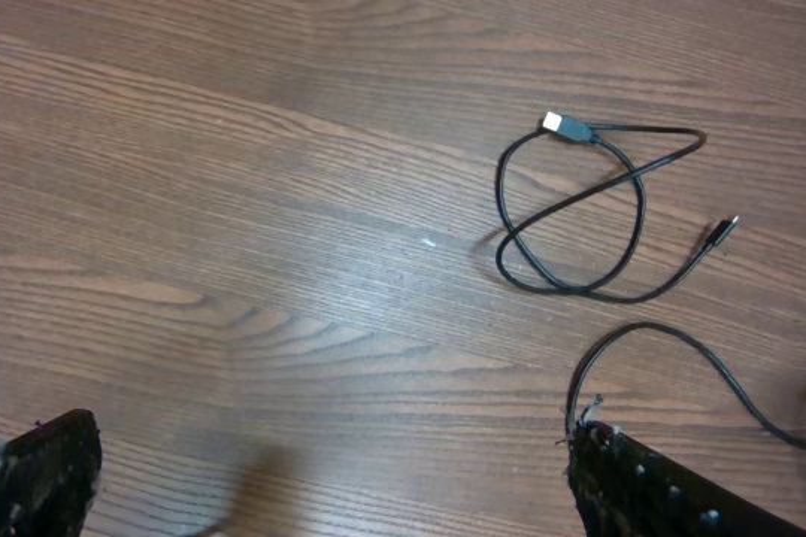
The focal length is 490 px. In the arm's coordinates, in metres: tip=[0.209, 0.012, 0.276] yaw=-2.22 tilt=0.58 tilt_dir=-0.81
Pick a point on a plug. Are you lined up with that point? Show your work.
Plug: pixel (570, 129)
Spot straight below the gripper: (301, 354)
Error right in the picture ≈ 0.220 m
Error up in the picture ≈ 0.185 m
Picture right, in the arm's axes = (cos(yaw), sin(yaw)) = (cos(-2.22), sin(-2.22)) = (-0.605, -0.797)
Picture up, in the arm's axes = (-sin(yaw), cos(yaw)) = (0.797, -0.605)
Move = error right × picture right + error up × picture up = 0.220 × (-0.605, -0.797) + 0.185 × (0.797, -0.605) = (0.014, -0.287) m
Target = tip + move = (0.209, 0.012) + (0.014, -0.287) = (0.223, -0.275) m
Distance to move = √(0.014² + (-0.287)²) = 0.287 m
Lined up (within 0.02 m)? 0.287 ≥ 0.02, so no
